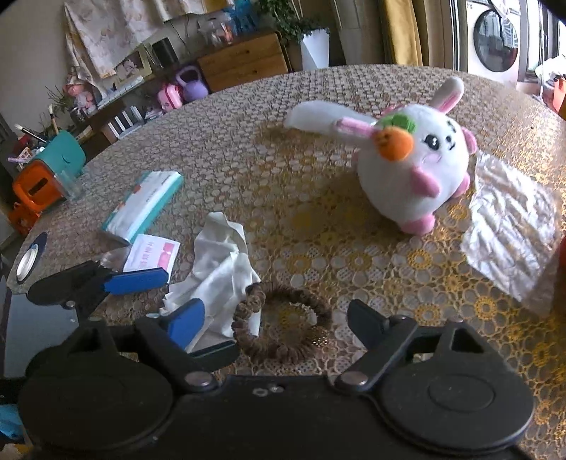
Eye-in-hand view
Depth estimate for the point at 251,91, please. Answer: Roughly 501 millimeters.
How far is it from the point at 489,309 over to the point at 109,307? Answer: approx 362 millimeters
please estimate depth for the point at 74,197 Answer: About 454 millimeters.
